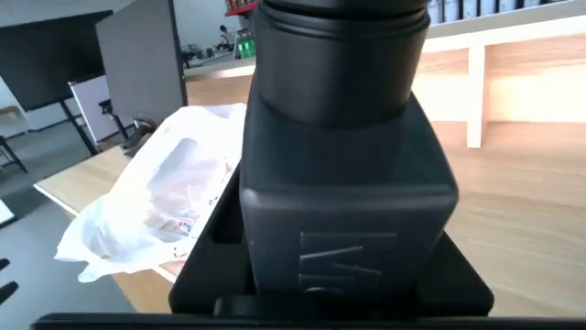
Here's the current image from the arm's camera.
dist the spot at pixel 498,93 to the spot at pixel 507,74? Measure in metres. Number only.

0.026

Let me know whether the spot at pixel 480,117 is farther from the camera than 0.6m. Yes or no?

no

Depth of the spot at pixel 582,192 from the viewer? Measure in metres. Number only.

0.268

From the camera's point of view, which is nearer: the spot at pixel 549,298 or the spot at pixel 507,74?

spot at pixel 549,298

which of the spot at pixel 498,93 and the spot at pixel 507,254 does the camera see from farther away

spot at pixel 498,93

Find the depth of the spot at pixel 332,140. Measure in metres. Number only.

0.061

